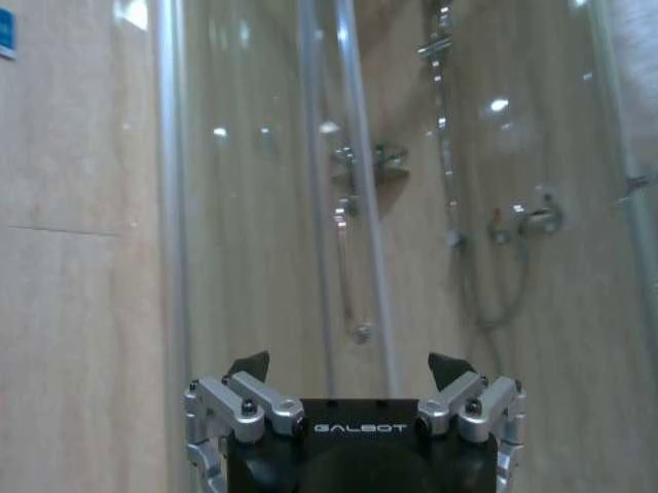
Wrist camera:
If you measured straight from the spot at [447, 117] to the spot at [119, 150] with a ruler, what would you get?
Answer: 92.3 centimetres
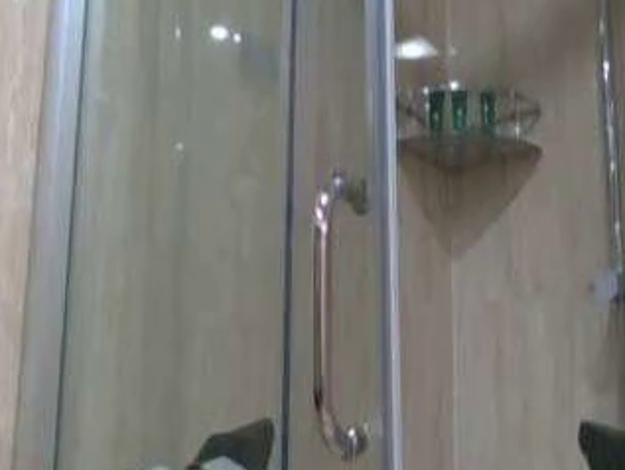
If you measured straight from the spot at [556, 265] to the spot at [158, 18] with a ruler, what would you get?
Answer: 71.3 centimetres
